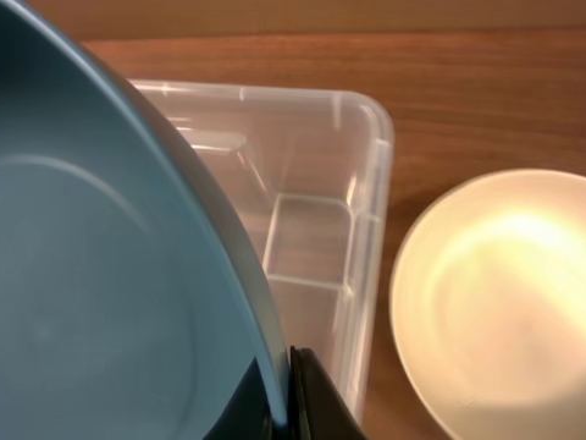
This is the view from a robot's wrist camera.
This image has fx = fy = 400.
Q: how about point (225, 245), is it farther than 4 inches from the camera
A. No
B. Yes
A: A
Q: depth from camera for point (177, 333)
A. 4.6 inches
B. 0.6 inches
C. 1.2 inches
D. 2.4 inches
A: A
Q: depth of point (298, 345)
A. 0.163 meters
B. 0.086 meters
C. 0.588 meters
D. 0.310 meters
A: D
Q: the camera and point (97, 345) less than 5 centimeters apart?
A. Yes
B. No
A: B
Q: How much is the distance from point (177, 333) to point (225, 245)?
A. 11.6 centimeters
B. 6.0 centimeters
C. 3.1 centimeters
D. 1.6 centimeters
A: B
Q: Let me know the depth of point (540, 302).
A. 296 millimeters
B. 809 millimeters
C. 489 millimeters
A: A
